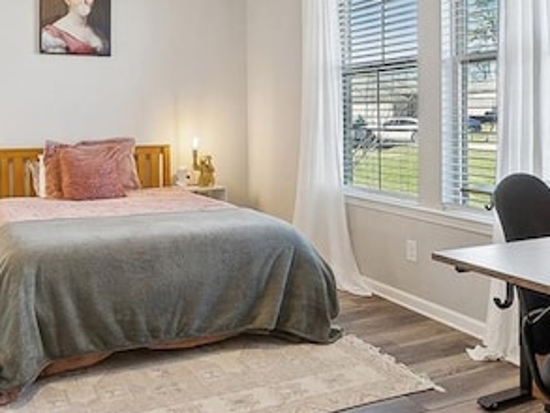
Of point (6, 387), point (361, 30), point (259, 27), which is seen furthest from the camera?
point (259, 27)

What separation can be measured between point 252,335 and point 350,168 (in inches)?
64.2

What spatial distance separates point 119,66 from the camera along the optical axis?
476 centimetres

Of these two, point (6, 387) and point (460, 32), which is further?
point (460, 32)

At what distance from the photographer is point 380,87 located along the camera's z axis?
3997 mm

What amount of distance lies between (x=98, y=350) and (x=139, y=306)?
0.27 metres

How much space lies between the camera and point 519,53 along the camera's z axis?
2867 millimetres

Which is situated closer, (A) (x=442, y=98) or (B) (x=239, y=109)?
(A) (x=442, y=98)

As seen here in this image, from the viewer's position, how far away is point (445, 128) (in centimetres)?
351

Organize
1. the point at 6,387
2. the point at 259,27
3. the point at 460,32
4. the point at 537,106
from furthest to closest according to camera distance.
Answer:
the point at 259,27
the point at 460,32
the point at 537,106
the point at 6,387

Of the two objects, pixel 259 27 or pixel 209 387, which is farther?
pixel 259 27

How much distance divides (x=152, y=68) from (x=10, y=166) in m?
1.48

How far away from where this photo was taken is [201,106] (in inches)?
205

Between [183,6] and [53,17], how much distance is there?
118 centimetres

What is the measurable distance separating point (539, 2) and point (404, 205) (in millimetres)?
1467

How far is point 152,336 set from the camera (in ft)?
9.29

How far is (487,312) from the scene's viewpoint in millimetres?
3254

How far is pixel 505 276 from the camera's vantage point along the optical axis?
1383mm

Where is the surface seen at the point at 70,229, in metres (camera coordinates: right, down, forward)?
(-1.06, 0.12, 2.90)

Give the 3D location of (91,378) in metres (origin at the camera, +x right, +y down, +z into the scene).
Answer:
(-0.85, 0.78, 2.68)

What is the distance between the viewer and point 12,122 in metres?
4.38

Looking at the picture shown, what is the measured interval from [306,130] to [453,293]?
1551mm

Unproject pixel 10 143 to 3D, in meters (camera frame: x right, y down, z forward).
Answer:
(-2.14, -0.50, 4.40)
